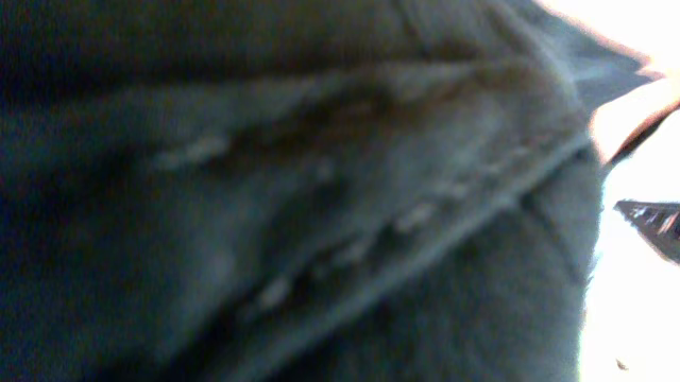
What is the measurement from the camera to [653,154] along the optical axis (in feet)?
1.640

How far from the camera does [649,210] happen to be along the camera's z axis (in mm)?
372
